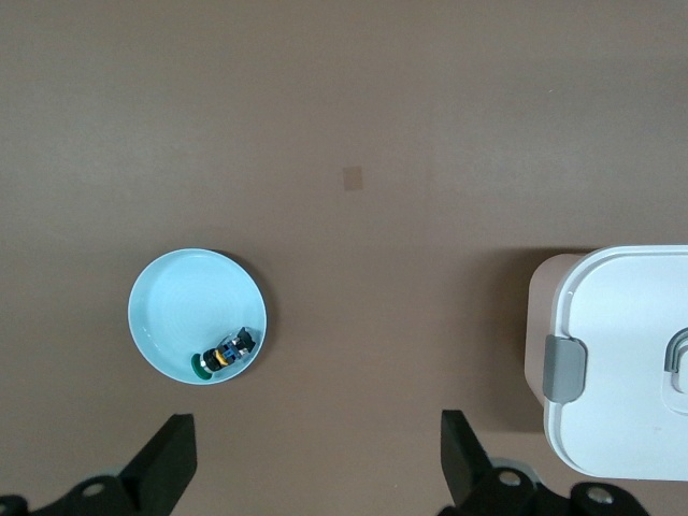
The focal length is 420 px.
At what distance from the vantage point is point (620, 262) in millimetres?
377

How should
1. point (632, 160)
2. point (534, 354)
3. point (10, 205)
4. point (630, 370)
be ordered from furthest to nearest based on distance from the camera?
1. point (10, 205)
2. point (632, 160)
3. point (534, 354)
4. point (630, 370)

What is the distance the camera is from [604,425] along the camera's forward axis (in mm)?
403

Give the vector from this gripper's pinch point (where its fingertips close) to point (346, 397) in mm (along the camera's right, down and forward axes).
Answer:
(9, 124, 411)

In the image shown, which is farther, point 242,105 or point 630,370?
point 242,105

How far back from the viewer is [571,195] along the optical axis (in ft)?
1.717

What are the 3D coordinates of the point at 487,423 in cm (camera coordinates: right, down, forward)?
(19.3, 22.1, 57.1)

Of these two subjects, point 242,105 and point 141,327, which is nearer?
point 242,105

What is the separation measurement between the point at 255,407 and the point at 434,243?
336mm

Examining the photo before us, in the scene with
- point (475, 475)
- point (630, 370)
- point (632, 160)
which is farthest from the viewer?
point (632, 160)

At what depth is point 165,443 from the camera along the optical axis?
4.98 inches

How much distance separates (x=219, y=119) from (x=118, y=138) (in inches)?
5.38

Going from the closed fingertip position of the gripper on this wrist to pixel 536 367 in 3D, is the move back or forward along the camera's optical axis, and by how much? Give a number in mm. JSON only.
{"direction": "forward", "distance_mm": 296}

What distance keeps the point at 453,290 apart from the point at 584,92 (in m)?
0.291

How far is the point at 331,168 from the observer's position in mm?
532

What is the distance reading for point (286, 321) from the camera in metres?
0.563

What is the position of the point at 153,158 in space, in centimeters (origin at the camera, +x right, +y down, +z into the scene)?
(-25.3, -13.5, 54.0)

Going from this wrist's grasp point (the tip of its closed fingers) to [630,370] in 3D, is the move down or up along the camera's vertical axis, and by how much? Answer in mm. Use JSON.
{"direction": "down", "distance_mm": 41}

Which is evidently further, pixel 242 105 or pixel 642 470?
pixel 242 105

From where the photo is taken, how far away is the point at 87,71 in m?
0.528

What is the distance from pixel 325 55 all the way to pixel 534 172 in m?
0.300

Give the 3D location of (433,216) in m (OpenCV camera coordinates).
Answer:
(0.111, -0.059, 0.535)

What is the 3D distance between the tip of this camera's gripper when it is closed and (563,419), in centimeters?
33.9

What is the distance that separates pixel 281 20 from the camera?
1.670 ft

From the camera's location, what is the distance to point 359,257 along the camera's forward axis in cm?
54.6

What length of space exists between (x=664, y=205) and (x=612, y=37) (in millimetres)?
217

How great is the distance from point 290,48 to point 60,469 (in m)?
0.678
